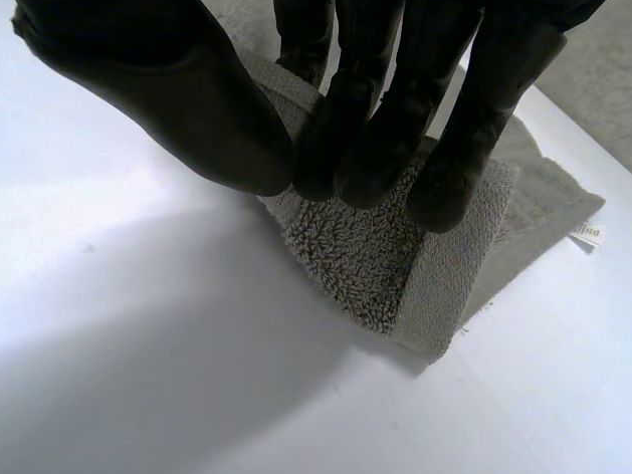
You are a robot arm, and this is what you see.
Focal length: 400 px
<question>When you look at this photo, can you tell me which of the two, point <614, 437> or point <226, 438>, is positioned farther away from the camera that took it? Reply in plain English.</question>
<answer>Checking point <614, 437> against point <226, 438>, the farther from the camera turns out to be point <614, 437>.</answer>
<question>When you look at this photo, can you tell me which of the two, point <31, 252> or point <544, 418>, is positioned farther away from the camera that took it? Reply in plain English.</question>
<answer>Checking point <31, 252> against point <544, 418>, the farther from the camera turns out to be point <544, 418>.</answer>
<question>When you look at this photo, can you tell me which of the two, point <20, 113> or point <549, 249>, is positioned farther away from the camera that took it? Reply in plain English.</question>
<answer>Checking point <20, 113> against point <549, 249>, the farther from the camera turns out to be point <549, 249>.</answer>
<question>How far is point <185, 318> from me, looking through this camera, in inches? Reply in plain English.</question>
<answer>Judging by eye, point <185, 318> is 5.3 inches from the camera.</answer>
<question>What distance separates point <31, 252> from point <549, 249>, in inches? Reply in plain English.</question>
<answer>The distance from point <31, 252> to point <549, 249> is 12.0 inches.</answer>
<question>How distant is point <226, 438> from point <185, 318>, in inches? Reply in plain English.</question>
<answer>A straight line from point <185, 318> to point <226, 438> would be 1.6 inches long.</answer>
